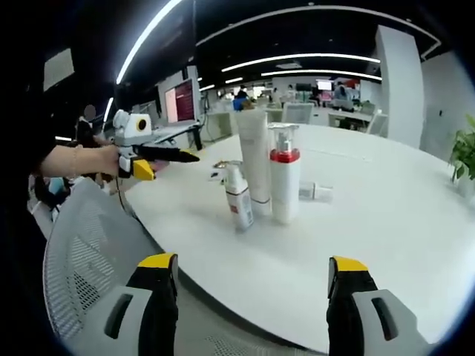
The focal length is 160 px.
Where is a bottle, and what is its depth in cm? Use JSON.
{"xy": [284, 157], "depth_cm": 20.8}
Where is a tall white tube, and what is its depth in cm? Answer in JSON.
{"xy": [251, 122], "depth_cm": 21.9}
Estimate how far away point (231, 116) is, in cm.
304.3
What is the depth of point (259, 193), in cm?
27.2
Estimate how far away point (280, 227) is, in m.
0.266
